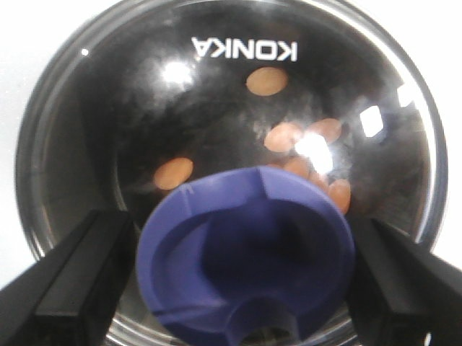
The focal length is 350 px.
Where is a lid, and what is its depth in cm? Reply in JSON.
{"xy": [170, 93], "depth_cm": 20.0}
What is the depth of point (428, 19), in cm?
22.2
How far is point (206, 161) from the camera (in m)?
0.219
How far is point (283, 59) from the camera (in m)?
0.196
